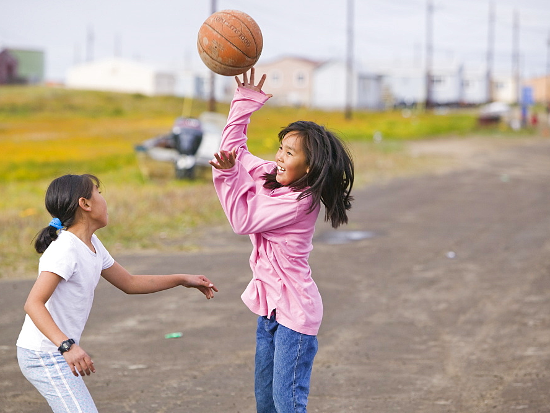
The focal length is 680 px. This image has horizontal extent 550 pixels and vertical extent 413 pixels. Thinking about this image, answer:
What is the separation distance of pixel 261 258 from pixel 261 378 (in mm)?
559

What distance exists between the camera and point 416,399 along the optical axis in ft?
14.4

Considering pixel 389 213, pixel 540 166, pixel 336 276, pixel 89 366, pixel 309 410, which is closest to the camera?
pixel 89 366

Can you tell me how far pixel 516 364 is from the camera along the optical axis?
502 cm

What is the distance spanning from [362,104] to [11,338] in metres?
59.9

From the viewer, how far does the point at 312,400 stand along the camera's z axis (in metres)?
4.37

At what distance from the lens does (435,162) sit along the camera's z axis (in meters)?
21.9

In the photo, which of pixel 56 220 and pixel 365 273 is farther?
pixel 365 273

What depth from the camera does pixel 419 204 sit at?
13.3m

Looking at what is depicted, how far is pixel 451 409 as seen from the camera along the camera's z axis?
13.9 ft

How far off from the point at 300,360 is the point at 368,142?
25.6 m

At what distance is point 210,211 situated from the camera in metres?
11.5

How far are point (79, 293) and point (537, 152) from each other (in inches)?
1018

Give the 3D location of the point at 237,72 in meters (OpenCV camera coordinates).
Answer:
(-0.21, -0.75, 3.82)

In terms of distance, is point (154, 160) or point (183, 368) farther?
point (154, 160)

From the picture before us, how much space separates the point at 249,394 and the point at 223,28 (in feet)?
7.59

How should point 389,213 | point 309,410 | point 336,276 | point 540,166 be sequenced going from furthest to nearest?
point 540,166 > point 389,213 > point 336,276 > point 309,410

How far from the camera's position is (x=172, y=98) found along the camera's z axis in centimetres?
4613

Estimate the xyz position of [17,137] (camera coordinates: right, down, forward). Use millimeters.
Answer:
(-9706, -2576, 25538)

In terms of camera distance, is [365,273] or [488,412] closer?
[488,412]

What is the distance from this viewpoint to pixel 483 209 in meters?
12.7

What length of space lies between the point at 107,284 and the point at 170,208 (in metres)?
4.01

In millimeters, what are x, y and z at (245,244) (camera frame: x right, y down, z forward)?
(-406, 517, 9416)
